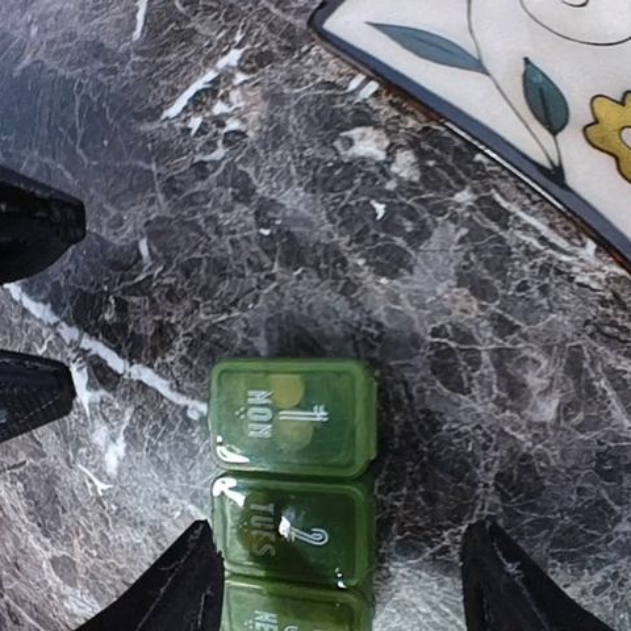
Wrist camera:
Getting the TCP in line with the pill box at pixel column 292, row 487 takes 1.2 cm left and 0.7 cm up.
In the gripper's forward direction, the gap from the tips to the pill box at pixel column 292, row 487 measures 1.2 cm.
